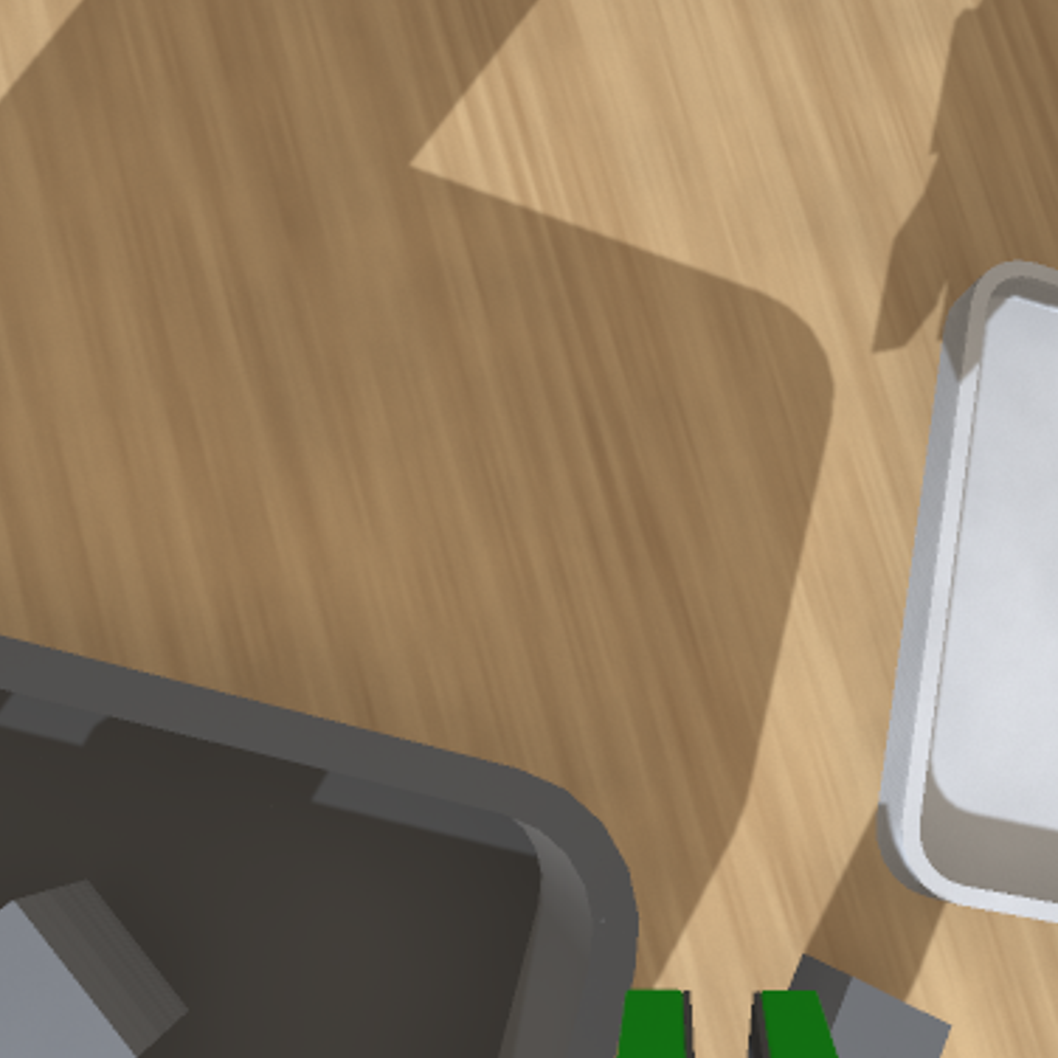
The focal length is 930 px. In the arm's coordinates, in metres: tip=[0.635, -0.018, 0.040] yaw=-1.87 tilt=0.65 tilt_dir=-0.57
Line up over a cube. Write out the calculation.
Cube: pixel (4, 1034)
Where the gripper would land if lowered straight down: (591, 922)
Offset right in the image: about -0.114 m
Offset up in the image: about -0.011 m
Image right, in the arm's axes = (cos(yaw), sin(yaw)) = (cos(-1.87), sin(-1.87)) = (-0.295, -0.956)
Image up, in the arm's axes = (-sin(yaw), cos(yaw)) = (0.956, -0.295)
Move = offset right * image right + offset up * image up = -0.114 * (-0.295, -0.956) + (-0.011) * (0.956, -0.295) = (0.023, 0.112) m
New position = tip + move = (0.635, -0.018) + (0.023, 0.112) = (0.658, 0.094) m
Distance to move = sqrt(0.023^2 + 0.112^2) = 0.114 m
Lined up already (within 0.02 m)? 0.114 >= 0.02, so no
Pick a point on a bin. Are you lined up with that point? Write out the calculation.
Bin: pixel (263, 918)
Where the gripper would land if lowered straight down: (591, 922)
Offset right in the image: about -0.076 m
Offset up in the image: about 0.003 m
Image right, in the arm's axes = (cos(yaw), sin(yaw)) = (cos(-1.87), sin(-1.87)) = (-0.295, -0.956)
Image up, in the arm's axes = (-sin(yaw), cos(yaw)) = (0.956, -0.295)
Move = offset right * image right + offset up * image up = -0.076 * (-0.295, -0.956) + 0.003 * (0.956, -0.295) = (0.025, 0.072) m
New position = tip + move = (0.635, -0.018) + (0.025, 0.072) = (0.660, 0.054) m
Distance to move = sqrt(0.025^2 + 0.072^2) = 0.076 m
Lined up (within 0.02 m)? 0.076 >= 0.02, so no
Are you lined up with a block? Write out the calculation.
Block: pixel (873, 1056)
Where the gripper would land if lowered straight down: (591, 922)
Offset right in the image: about 0.059 m
Offset up in the image: about -0.027 m
Image right, in the arm's axes = (cos(yaw), sin(yaw)) = (cos(-1.87), sin(-1.87)) = (-0.295, -0.956)
Image up, in the arm's axes = (-sin(yaw), cos(yaw)) = (0.956, -0.295)
Move = offset right * image right + offset up * image up = 0.059 * (-0.295, -0.956) + (-0.027) * (0.956, -0.295) = (-0.043, -0.048) m
New position = tip + move = (0.635, -0.018) + (-0.043, -0.048) = (0.592, -0.066) m
Distance to move = sqrt((-0.043)^2 + (-0.048)^2) = 0.064 m
Lined up (within 0.02 m)? 0.064 >= 0.02, so no
